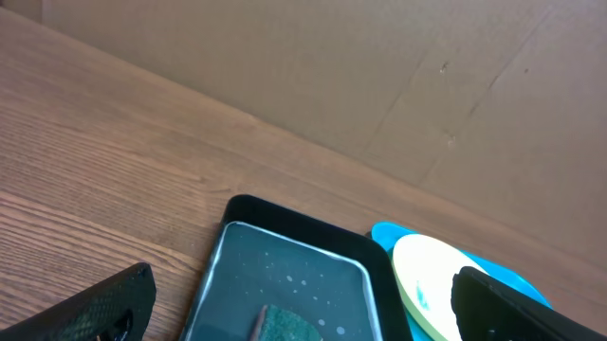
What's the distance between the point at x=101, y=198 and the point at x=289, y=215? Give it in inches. They're about 7.3 in apart.
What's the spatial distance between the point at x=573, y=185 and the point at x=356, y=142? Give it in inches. They're about 19.0 in apart.
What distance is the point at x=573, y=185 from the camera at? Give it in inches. The point at x=573, y=185 sits about 25.9 in away.
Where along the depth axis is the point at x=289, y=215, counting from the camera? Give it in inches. Estimated at 13.3 in.
